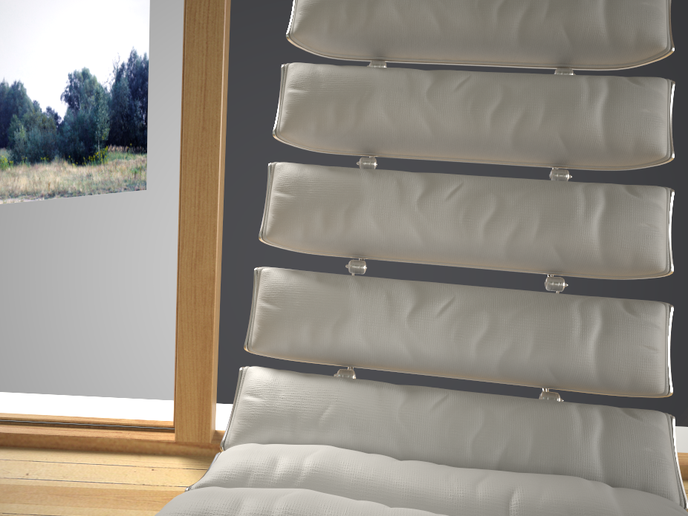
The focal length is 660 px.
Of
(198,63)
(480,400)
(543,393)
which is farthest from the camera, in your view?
(198,63)

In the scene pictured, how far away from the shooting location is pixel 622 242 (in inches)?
34.2

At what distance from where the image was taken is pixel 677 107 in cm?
140

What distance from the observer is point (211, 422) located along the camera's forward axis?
57.3 inches

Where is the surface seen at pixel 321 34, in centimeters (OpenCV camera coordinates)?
(-3, -34, 100)

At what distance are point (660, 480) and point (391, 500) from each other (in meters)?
0.32

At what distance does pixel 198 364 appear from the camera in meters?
1.43

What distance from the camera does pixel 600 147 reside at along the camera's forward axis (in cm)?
91

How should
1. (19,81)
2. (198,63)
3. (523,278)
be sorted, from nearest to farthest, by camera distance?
(198,63)
(523,278)
(19,81)

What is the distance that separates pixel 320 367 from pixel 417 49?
2.44 ft

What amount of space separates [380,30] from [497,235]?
360mm

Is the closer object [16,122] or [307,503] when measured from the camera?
[307,503]

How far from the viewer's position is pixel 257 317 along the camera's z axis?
0.92 m

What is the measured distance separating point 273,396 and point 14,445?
0.90 meters

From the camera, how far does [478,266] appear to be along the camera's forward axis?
953 mm

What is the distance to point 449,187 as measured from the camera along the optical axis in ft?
2.97

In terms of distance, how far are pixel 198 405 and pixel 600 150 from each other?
38.5 inches

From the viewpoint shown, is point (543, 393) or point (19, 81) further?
point (19, 81)

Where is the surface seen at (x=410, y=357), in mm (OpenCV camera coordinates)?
(88, 132, 882)

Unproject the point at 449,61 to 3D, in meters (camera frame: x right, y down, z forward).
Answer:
(0.16, -0.30, 1.02)

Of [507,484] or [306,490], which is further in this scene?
[507,484]

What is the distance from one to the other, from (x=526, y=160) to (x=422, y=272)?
510mm

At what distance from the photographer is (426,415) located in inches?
32.4
